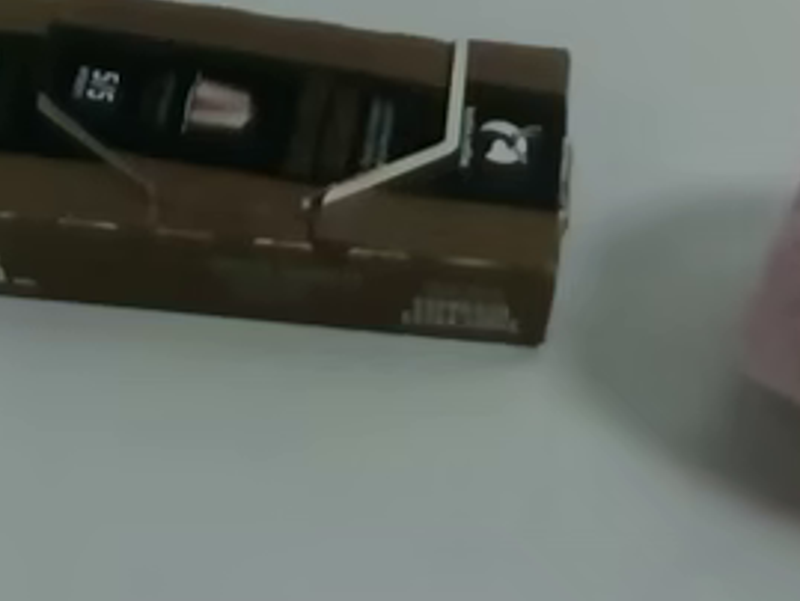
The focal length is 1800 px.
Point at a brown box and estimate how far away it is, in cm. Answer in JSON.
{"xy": [120, 150], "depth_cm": 42.3}
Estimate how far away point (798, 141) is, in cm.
49.2
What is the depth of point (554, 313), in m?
0.456
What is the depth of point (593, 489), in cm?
42.9
